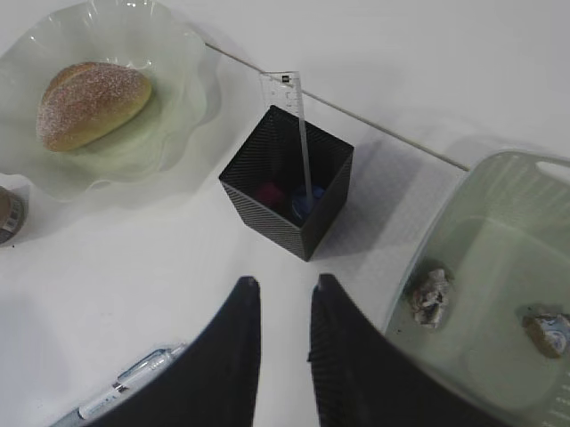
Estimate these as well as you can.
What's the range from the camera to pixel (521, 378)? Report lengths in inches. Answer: The depth is 13.4in.
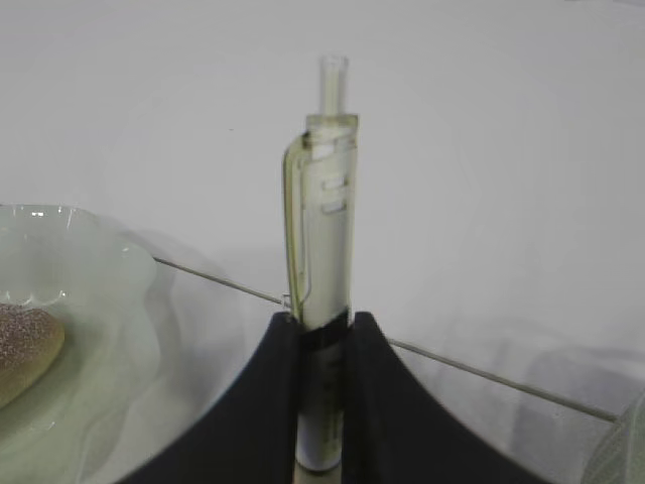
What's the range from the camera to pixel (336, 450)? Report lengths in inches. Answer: The depth is 4.7in.
